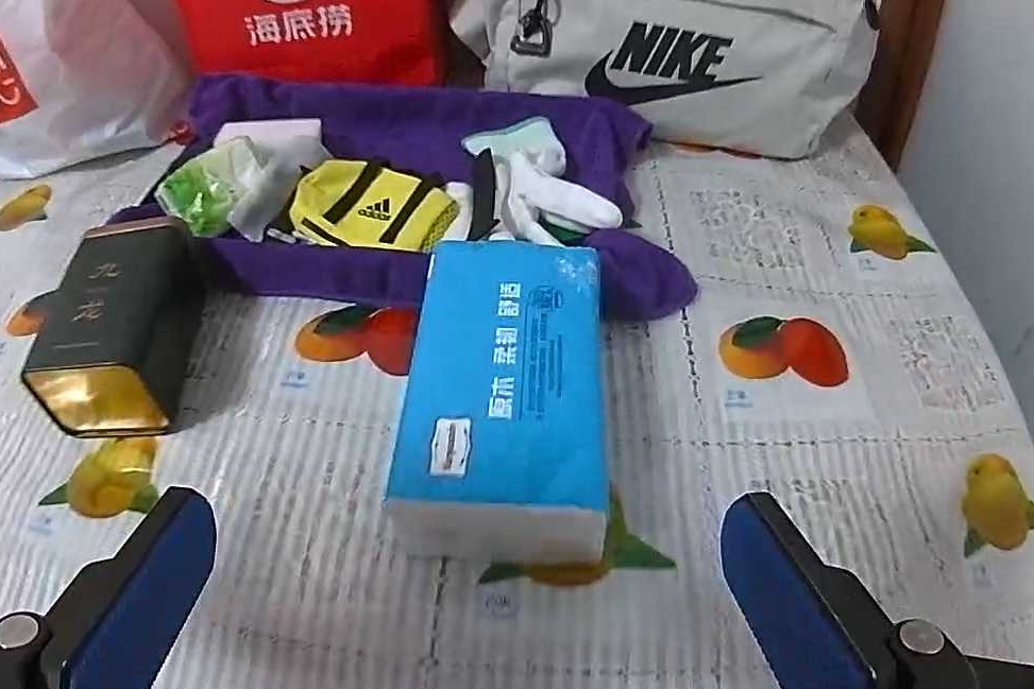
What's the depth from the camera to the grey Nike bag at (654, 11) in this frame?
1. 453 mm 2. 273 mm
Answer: 1
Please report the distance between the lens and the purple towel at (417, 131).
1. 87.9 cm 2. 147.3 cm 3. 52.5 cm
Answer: 3
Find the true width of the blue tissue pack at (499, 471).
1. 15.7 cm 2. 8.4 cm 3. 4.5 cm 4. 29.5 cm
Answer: 2
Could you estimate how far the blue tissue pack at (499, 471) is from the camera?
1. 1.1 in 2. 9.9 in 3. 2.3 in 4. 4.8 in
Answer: 2
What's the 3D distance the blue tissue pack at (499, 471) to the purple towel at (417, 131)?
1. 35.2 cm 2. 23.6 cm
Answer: 1
